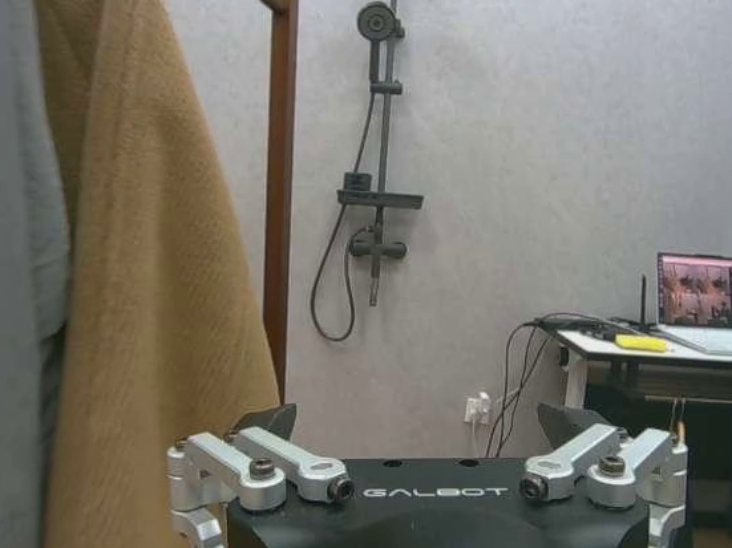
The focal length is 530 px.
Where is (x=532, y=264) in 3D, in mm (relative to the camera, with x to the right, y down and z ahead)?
(582, -32, 1811)

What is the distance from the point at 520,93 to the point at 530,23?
231 mm

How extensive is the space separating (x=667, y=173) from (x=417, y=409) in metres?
1.201

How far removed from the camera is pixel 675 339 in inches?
57.53

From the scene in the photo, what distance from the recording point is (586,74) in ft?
5.751

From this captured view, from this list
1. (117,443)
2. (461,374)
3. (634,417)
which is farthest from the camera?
(461,374)

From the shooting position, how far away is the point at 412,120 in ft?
5.905

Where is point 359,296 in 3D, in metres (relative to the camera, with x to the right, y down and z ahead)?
(-0.022, 0.081, 1.851)

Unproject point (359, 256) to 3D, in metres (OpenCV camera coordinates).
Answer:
(-0.022, -0.058, 1.814)

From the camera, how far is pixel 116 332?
32.5cm

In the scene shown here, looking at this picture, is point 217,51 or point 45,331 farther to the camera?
point 217,51

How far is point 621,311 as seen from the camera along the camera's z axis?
1.803m

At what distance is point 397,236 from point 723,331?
1076 millimetres

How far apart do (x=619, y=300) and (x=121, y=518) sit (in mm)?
1819

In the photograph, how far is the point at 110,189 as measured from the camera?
1.077ft

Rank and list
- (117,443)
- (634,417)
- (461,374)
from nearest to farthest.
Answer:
(117,443), (634,417), (461,374)

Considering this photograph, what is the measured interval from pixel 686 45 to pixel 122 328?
2.025 meters

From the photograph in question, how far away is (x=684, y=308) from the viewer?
1.571m

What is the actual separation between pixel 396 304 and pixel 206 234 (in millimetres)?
1510

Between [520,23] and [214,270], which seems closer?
[214,270]

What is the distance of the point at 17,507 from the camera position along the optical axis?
29.5 centimetres

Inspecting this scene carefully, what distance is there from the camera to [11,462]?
0.292 m
